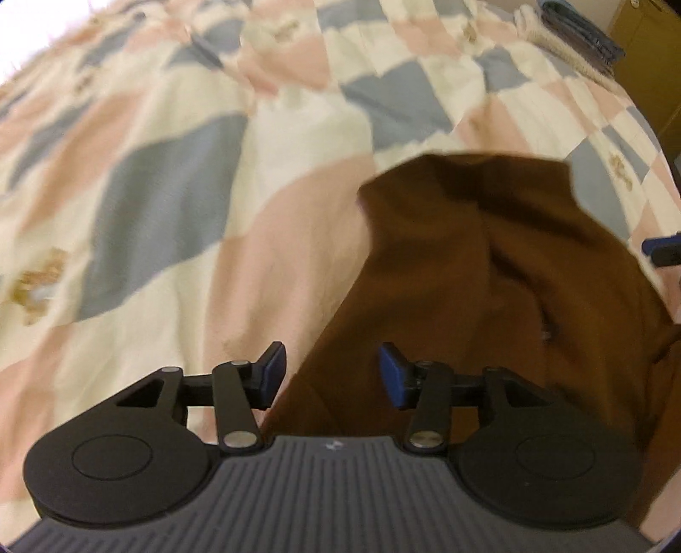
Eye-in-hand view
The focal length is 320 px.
Tell me how far into the scene the surface at (111, 115) sits, measured from the camera. Give it in m. Answer in JSON.
Answer: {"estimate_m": 0.24}
Let me know the depth of the surface at (193, 191). Give it in m. Answer in JSON.
Answer: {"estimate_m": 0.21}
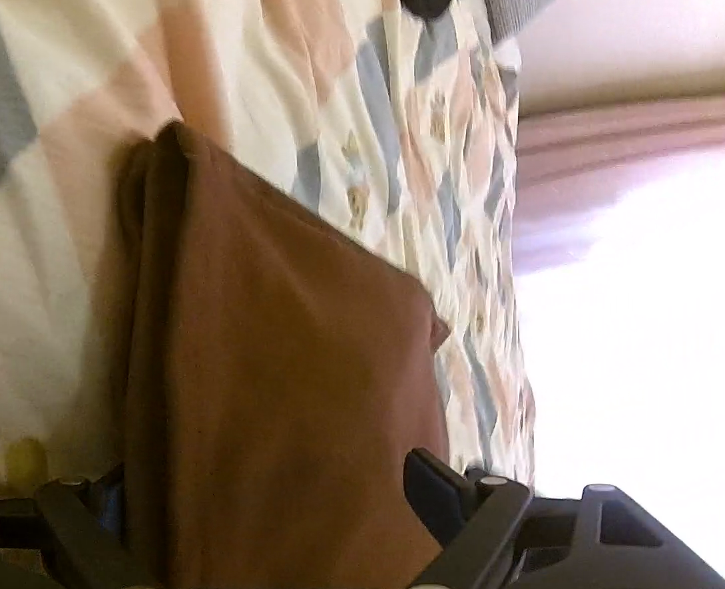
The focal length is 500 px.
Tell me how far into the scene the surface at (654, 135) sits, measured from the camera. Give it in m. Answer in JSON.
Answer: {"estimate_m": 1.78}
Let me know the depth of the surface at (36, 221). Give it in m. Answer in JSON.
Answer: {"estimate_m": 0.10}
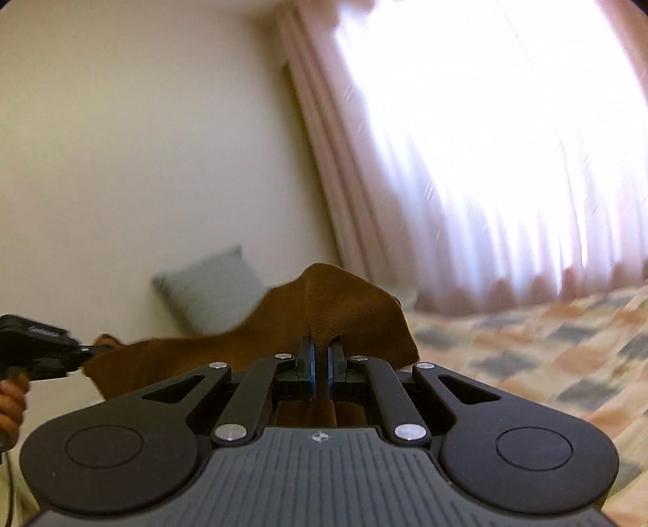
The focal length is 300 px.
Tell me how far into the scene the surface at (337, 161) sits, measured from the camera. Give it in m. Answer in JSON.
Answer: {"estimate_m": 1.73}
Let me know the depth of the surface at (311, 117). Give it in m. Answer in JSON.
Answer: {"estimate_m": 1.69}
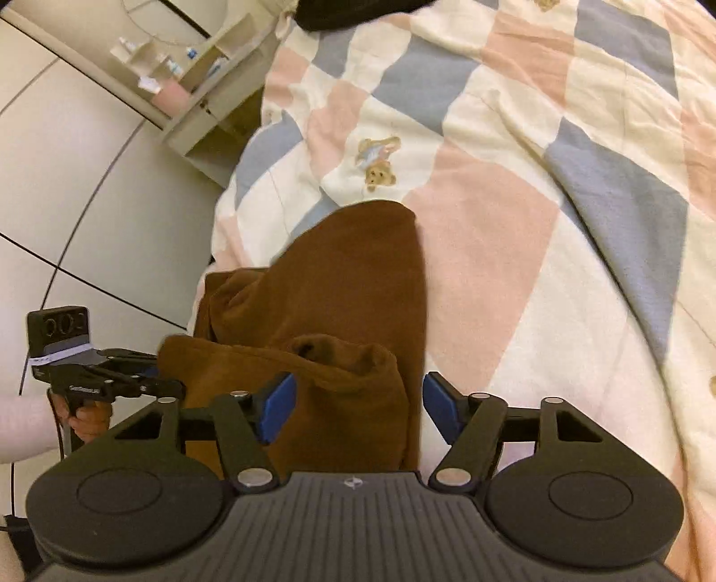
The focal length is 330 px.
Tell me how far into the scene the surface at (347, 40) sits, measured from the camera. Give it in m. Answer in JSON.
Answer: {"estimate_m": 0.44}
Let me know the depth of the surface at (433, 351). Give it in m. Answer in JSON.
Answer: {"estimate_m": 0.19}
